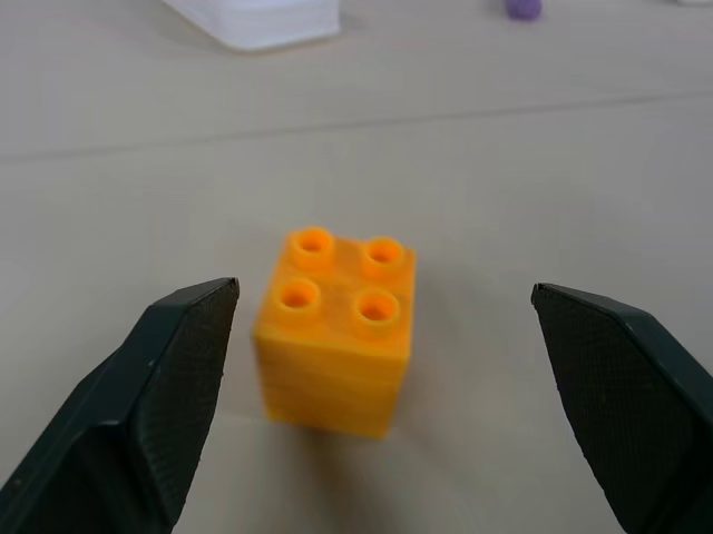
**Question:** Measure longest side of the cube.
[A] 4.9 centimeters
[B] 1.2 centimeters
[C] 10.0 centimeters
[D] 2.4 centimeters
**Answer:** A

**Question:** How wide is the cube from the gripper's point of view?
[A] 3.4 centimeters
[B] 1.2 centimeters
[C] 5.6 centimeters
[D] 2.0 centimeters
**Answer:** A

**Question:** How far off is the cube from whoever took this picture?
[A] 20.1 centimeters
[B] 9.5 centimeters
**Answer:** B

